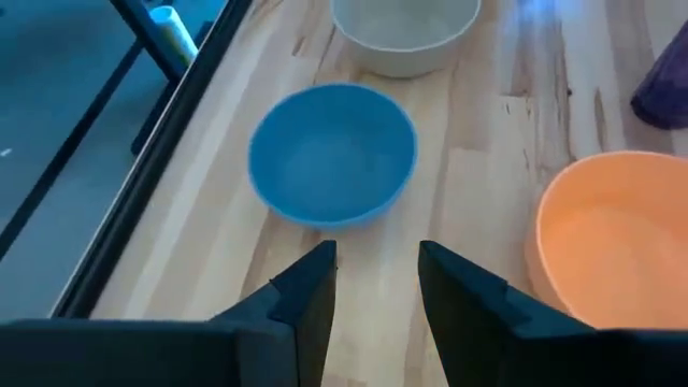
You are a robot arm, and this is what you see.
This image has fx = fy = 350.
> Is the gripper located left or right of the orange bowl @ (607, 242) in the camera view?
left
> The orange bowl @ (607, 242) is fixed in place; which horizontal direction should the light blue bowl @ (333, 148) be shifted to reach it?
right
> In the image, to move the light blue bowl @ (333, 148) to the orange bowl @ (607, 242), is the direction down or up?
down
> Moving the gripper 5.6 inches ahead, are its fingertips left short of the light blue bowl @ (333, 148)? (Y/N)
Y
